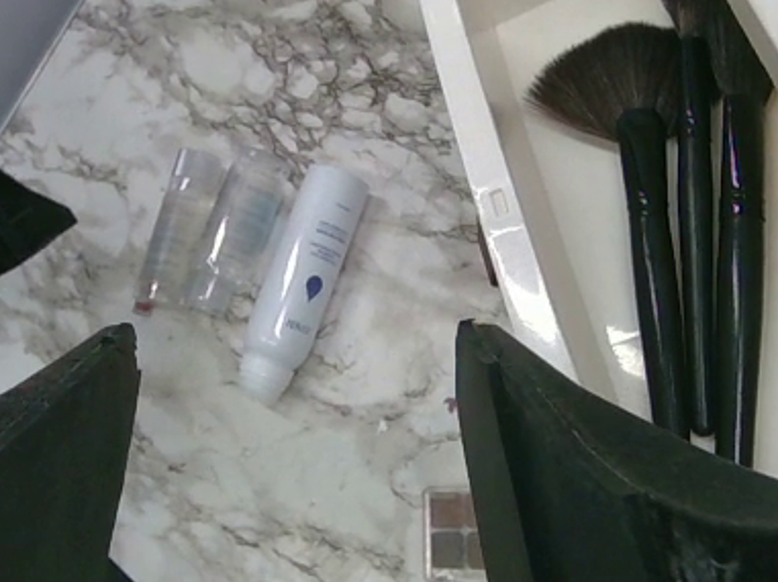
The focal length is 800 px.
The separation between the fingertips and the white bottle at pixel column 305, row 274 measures 36 cm.
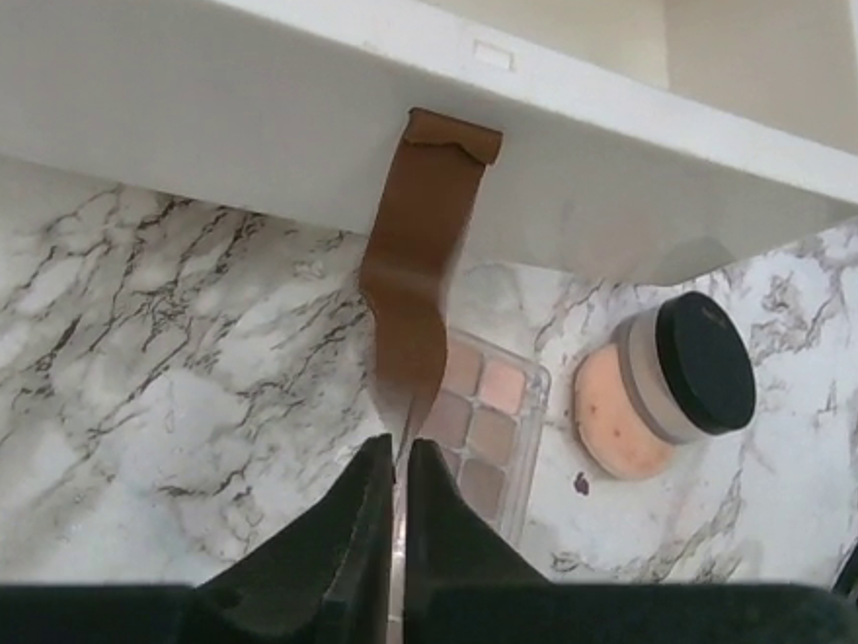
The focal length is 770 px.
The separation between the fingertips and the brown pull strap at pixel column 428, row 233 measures 4 cm.
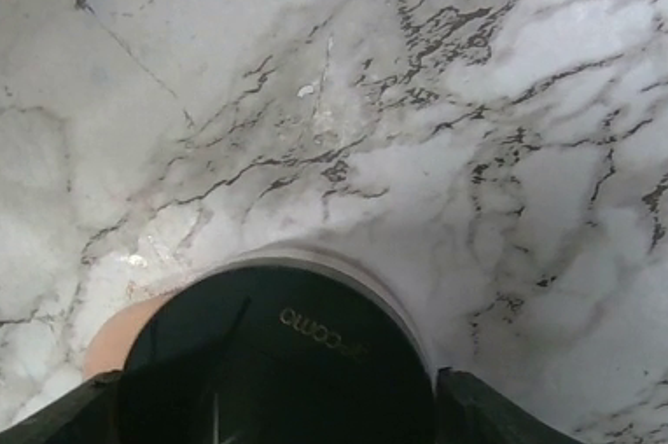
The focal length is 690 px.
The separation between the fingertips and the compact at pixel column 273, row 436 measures 2 cm.
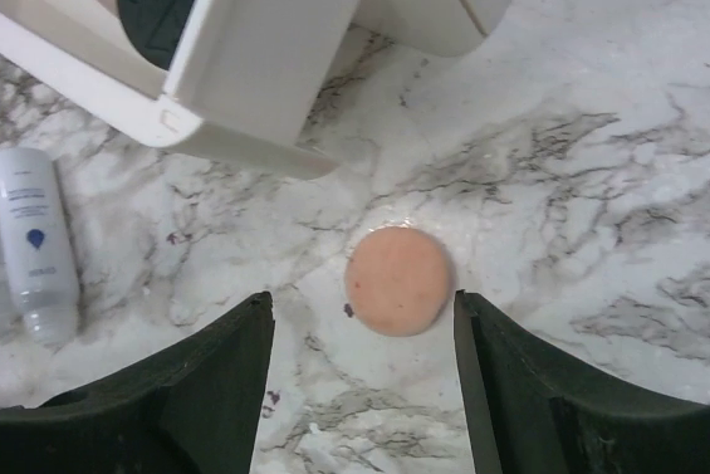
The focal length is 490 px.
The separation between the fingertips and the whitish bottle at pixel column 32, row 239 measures 34 cm.
